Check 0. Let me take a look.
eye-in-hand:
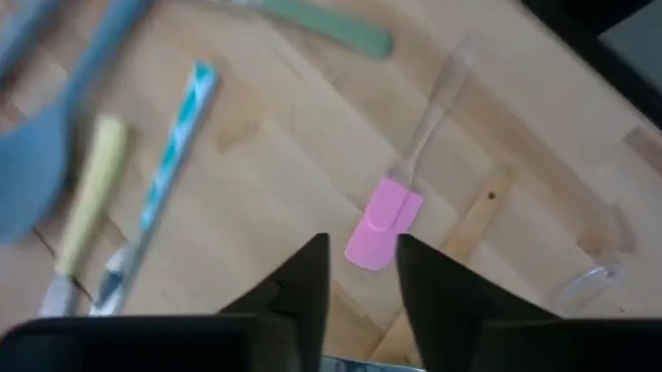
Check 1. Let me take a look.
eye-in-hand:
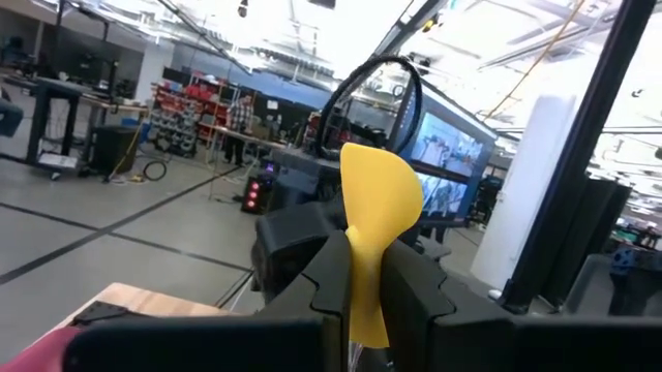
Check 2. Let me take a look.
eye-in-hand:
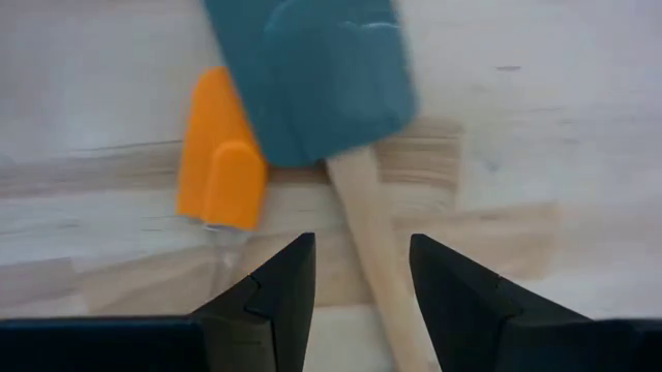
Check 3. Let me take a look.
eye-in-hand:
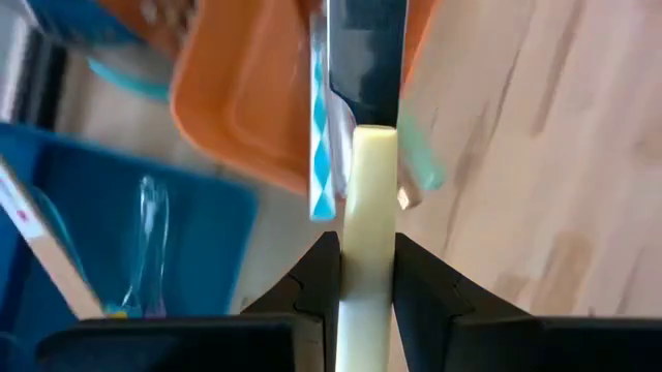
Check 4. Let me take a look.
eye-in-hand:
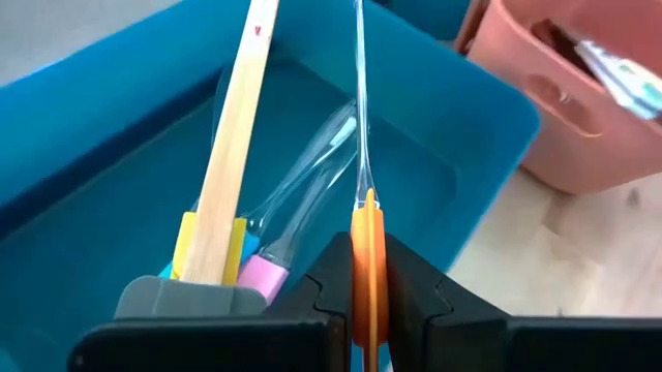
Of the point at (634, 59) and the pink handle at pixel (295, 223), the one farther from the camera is the point at (634, 59).
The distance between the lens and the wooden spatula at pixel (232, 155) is 0.163m.
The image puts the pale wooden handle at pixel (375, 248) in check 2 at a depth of 0.150m.
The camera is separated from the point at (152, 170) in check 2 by 0.129m.
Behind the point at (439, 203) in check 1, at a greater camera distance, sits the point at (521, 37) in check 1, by 2.812m.
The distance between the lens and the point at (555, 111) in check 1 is 3.490m.
